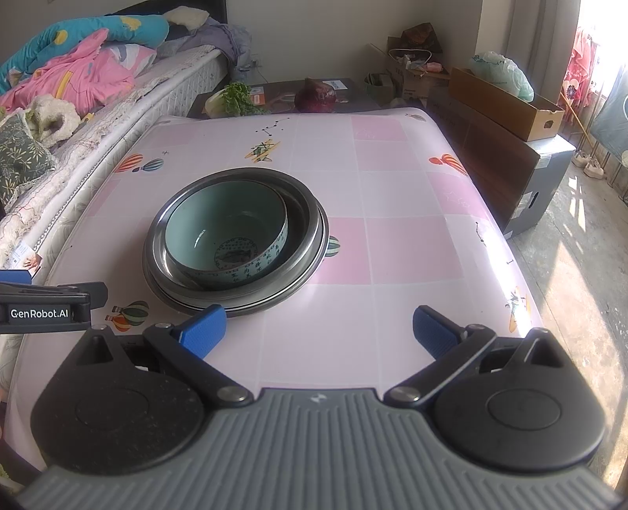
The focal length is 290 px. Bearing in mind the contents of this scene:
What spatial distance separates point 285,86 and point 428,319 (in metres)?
0.93

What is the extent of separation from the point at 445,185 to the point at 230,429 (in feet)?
1.38

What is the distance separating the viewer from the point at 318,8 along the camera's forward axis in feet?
4.60

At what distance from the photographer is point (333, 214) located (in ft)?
1.17

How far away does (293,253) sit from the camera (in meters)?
0.24

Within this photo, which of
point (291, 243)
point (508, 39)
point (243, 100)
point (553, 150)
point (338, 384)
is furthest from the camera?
point (508, 39)

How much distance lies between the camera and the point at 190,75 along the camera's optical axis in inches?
37.42

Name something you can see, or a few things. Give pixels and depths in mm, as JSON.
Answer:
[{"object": "dark cabinet", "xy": [510, 164], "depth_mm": 790}, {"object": "pink table", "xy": [392, 243], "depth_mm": 322}, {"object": "pale green ceramic bowl", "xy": [226, 237], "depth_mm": 297}, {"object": "steel bowl", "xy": [302, 220], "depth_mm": 268}]

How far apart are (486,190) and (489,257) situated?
0.78 metres

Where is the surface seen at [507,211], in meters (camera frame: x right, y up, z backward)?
(0.650, 0.098, -0.859)

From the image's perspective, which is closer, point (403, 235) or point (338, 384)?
point (338, 384)

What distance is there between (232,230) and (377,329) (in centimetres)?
17.5

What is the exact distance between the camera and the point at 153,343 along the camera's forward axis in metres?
0.07

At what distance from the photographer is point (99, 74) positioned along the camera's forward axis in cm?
63.5

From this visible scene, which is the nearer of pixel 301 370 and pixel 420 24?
pixel 301 370

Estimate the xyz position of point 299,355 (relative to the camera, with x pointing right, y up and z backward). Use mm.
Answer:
(-16, -98, -236)

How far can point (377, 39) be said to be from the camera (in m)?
1.55

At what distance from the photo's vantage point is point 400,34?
1514 mm
